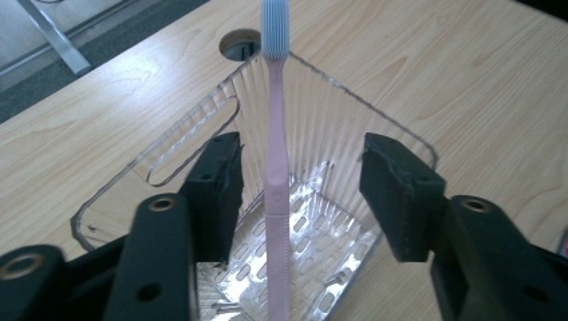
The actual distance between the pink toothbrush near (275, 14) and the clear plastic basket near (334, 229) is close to 14.5 cm.
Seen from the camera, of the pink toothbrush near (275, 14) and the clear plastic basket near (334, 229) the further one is the clear plastic basket.
